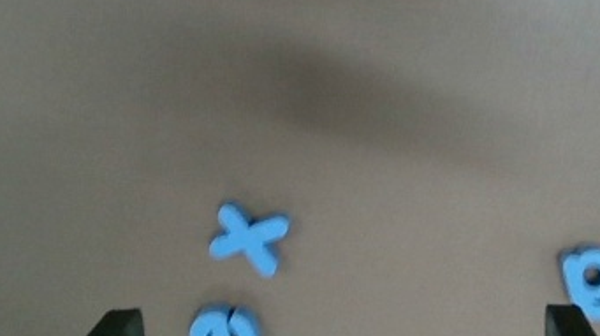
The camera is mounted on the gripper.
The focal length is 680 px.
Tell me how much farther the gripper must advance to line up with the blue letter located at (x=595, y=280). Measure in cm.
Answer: About 13.2 cm.
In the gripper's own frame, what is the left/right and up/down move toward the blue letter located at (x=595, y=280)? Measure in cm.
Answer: 10.3 cm to the right / 5.1 cm down.
